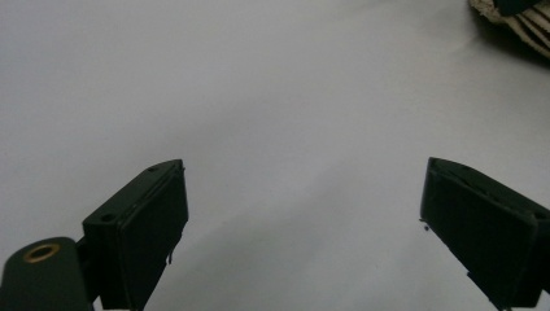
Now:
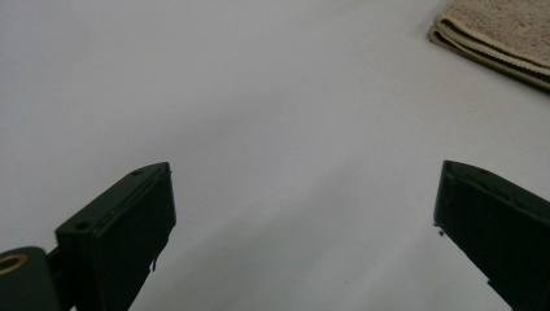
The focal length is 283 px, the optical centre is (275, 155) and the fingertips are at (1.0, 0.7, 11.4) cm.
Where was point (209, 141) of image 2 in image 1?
[221, 139]
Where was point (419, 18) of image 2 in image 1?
[431, 17]
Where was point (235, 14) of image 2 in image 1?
[252, 13]
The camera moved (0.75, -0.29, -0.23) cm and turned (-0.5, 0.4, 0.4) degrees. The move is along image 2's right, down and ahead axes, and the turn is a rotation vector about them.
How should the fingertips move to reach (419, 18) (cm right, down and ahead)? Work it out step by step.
Same point in image 1: (431, 17)
Lens distortion: small
With the camera's turn undone = (431, 17) rotated by (0.5, -0.4, -0.4) degrees = (428, 13)
Shift in x = 428 - 419 = 9 px, too small to triangulate
Depth by eye: about 25.3 cm
Right of the camera: about 13.1 cm
Down from the camera: about -12.4 cm
Offset = (right, down, depth) - fingertips = (13.1, -12.4, 25.3) - (1.0, 0.7, 11.4) = (12.1, -13.1, 13.9) cm
Between the fingers? no
